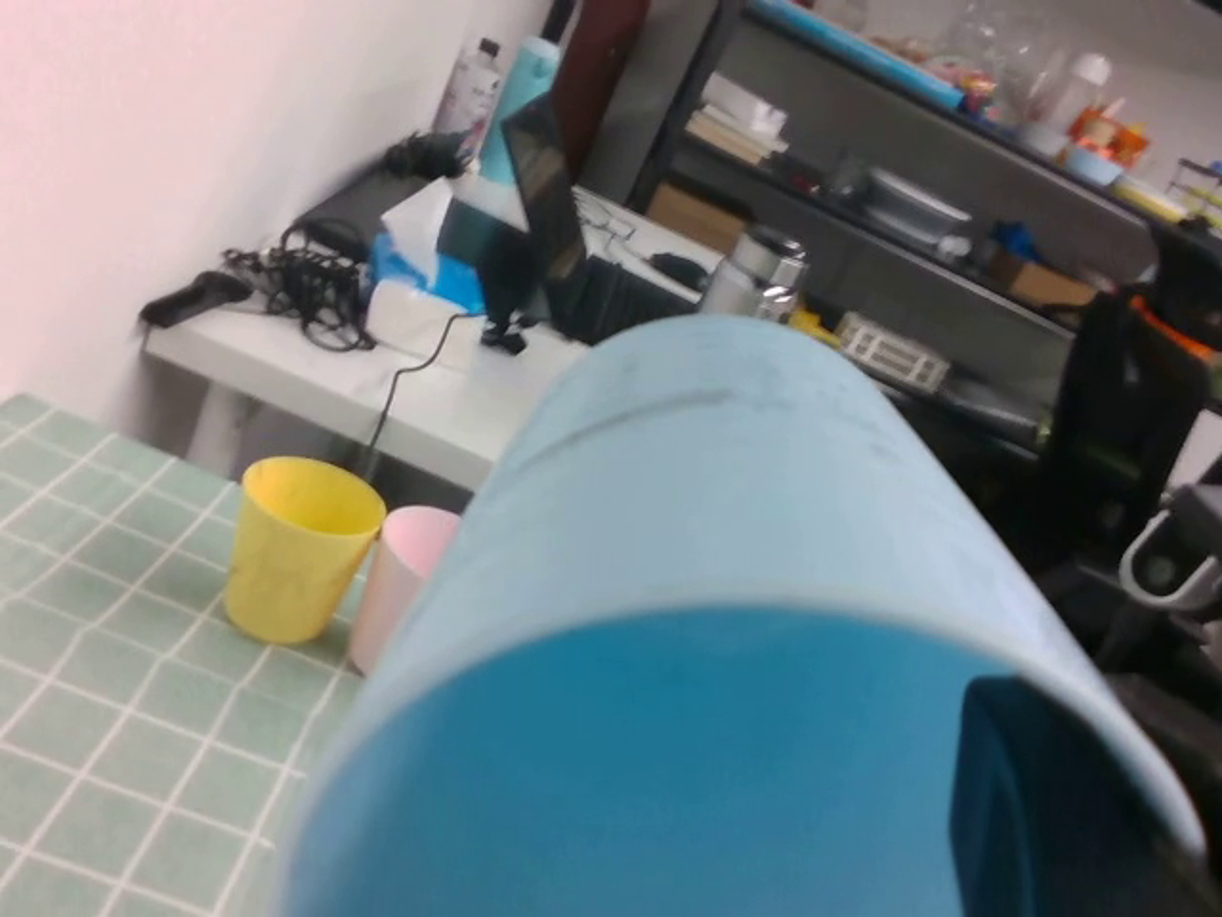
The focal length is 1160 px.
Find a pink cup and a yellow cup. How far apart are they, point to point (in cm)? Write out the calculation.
Pink cup: pixel (417, 533), depth ≈ 66.4 cm
Yellow cup: pixel (287, 587), depth ≈ 61.8 cm
Offset in the image plane ≈ 6.6 cm
Depth offset = 66.4 − 61.8 = 4.6 cm
Straight-line distance = √(offset in the image plane² + depth offset²) = √(6.6² + 4.6²) = 8.0 cm
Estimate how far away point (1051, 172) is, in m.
2.996
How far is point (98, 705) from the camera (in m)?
0.550
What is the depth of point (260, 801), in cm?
54.2
